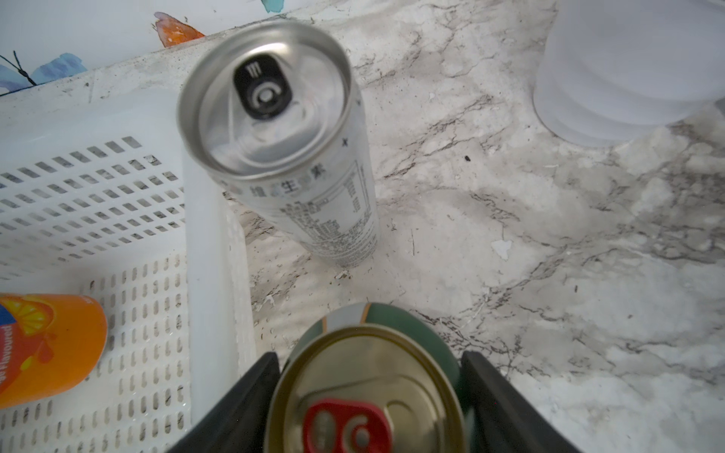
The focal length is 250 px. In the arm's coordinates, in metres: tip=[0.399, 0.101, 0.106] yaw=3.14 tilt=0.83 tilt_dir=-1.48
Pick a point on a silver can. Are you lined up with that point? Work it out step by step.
Silver can: at (273, 112)
Going straight down, the gripper lands at: (365, 369)
Offset right in the image ≈ -0.023 m
Offset up in the image ≈ 0.070 m
Image right, in the arm's axes = (cos(yaw), sin(yaw)) = (cos(3.14), sin(3.14)) = (-1.000, 0.002)
Image up, in the arm's axes = (-sin(yaw), cos(yaw)) = (-0.002, -1.000)
Move = offset right * image right + offset up * image up = -0.023 * (-1.000, 0.002) + 0.070 * (-0.002, -1.000) = (0.023, -0.070) m
New position = tip + move = (0.399, 0.101) + (0.023, -0.070) = (0.422, 0.031) m
Length of the move = sqrt(0.023^2 + (-0.070)^2) = 0.074 m
Lined up (within 0.02 m)? 0.074 >= 0.02, so no
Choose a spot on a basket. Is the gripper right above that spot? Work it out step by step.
Basket: at (114, 233)
Going straight down, the gripper lands at: (365, 369)
Offset right in the image ≈ -0.204 m
Offset up in the image ≈ 0.077 m
Image right, in the arm's axes = (cos(yaw), sin(yaw)) = (cos(3.14), sin(3.14)) = (-1.000, 0.002)
Image up, in the arm's axes = (-sin(yaw), cos(yaw)) = (-0.002, -1.000)
Move = offset right * image right + offset up * image up = -0.204 * (-1.000, 0.002) + 0.077 * (-0.002, -1.000) = (0.204, -0.077) m
New position = tip + move = (0.399, 0.101) + (0.204, -0.077) = (0.603, 0.024) m
Length of the move = sqrt(0.204^2 + (-0.077)^2) = 0.218 m
Lined up (within 0.02 m)? 0.218 >= 0.02, so no
